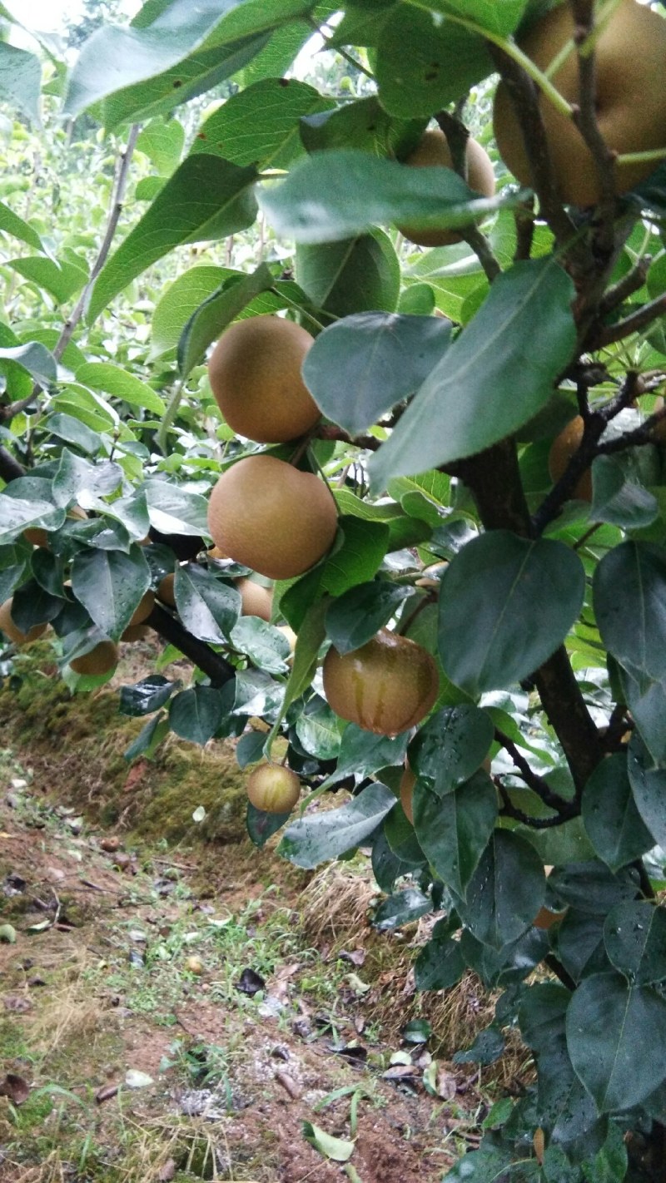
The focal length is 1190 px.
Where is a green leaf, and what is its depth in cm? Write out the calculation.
Pixel: (365, 198)
Edge pixels: (257, 198), (505, 198)
Size in pixels = 505 − 257 = 248 px
True size ≈ 10.6 cm
Depth = focal length × true size / size in pixels = 1190 × 10.6 / 248 = 50.9 cm
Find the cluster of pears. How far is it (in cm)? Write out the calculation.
Pixel: (267, 484)
Edge pixels: (255, 316), (277, 579)
Size in pixels = √((277 − 255)² + (579 − 316)²) = 264 px
True size ≈ 16.1 cm
Depth = focal length × true size / size in pixels = 1190 × 16.1 / 264 = 72.6 cm
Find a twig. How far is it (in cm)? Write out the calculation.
Pixel: (534, 145)
Edge pixels: (503, 50), (564, 244)
Size in pixels = √((564 − 503)² + (244 − 50)²) = 203 px
True size ≈ 9.8 cm
Depth = focal length × true size / size in pixels = 1190 × 9.8 / 203 = 57.4 cm
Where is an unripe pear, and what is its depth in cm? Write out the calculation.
Pixel: (272, 517)
Edge pixels: (214, 487), (329, 546)
Size in pixels = √((329 − 214)² + (546 − 487)²) = 129 px
True size ≈ 8.0 cm
Depth = focal length × true size / size in pixels = 1190 × 8.0 / 129 = 73.8 cm
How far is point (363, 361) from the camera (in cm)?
62.7
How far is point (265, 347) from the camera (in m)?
0.707
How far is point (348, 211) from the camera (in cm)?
49.9
